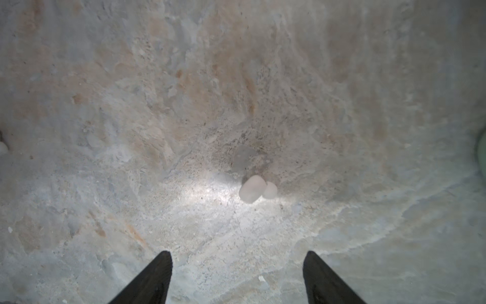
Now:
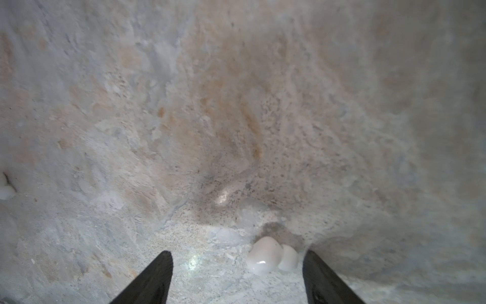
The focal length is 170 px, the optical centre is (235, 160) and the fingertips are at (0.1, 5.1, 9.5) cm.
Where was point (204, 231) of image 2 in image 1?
[204, 177]
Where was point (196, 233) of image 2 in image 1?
[196, 180]
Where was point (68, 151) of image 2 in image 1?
[82, 106]
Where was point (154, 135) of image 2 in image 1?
[170, 92]
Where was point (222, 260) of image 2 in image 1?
[217, 203]
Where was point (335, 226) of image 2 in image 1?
[303, 165]
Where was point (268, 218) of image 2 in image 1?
[256, 161]
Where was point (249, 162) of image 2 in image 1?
[245, 116]
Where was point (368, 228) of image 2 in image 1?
[324, 165]
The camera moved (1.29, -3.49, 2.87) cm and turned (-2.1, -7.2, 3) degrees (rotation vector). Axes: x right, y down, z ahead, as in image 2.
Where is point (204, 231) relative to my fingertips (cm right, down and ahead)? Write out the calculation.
Same point in image 1: (204, 177)
Lens distortion: small
Without the rotation = (204, 177) rotated by (2.1, 7.2, -3) degrees = (226, 172)
Parallax in y = 172 - 231 = -59 px
Pixels from centre = 172 - 160 = 12 px
Depth = (focal length · move down - pixels from centre · move ahead) / parallax = (170 · (-3.49) - 12 · 2.87) / (-59) = (-593.3 - 34.44) / (-59) = -627.74 / (-59) = 10.6 cm
Right of the camera ≈ -1.9 cm
Down from the camera ≈ 4.0 cm
Offset = (right, down, depth) - fingertips = (-1.9, 4.0, 10.6) - (0.1, 5.1, 9.5) = (-2.0, -1.1, 1.1) cm
Between the fingers? maybe
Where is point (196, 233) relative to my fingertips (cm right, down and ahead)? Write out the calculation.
Same point in image 1: (196, 180)
Lens distortion: small
Without the rotation = (196, 180) rotated by (2.1, 7.2, -3) degrees = (219, 175)
Parallax in y = 175 - 233 = -58 px
Pixels from centre = 175 - 160 = 15 px
Depth = (focal length · move down - pixels from centre · move ahead) / parallax = (170 · (-3.49) - 15 · 2.87) / (-58) = (-593.3 - 43.05) / (-58) = -636.35 / (-58) = 11.0 cm
Right of the camera ≈ -2.5 cm
Down from the camera ≈ 4.4 cm
Offset = (right, down, depth) - fingertips = (-2.5, 4.4, 11.0) - (0.1, 5.1, 9.5) = (-2.6, -0.7, 1.5) cm
Between the fingers? no
